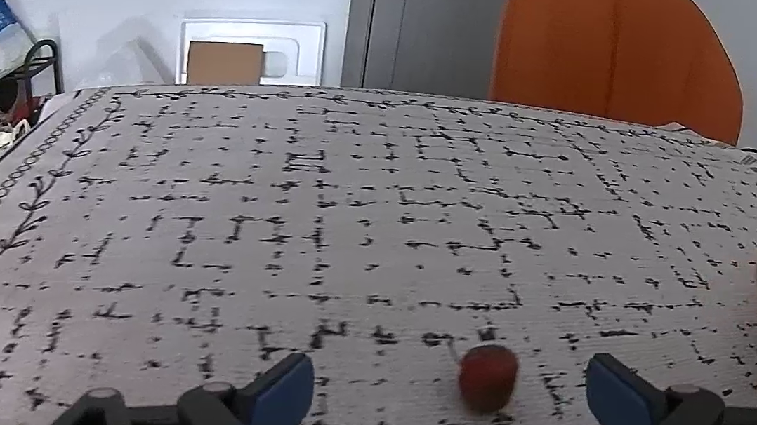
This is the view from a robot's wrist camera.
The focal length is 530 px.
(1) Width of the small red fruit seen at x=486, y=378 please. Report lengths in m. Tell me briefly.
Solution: The width of the small red fruit seen at x=486, y=378 is 0.020 metres.
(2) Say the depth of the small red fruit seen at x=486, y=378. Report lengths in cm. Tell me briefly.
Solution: The camera sees the small red fruit seen at x=486, y=378 at a depth of 18.0 centimetres.
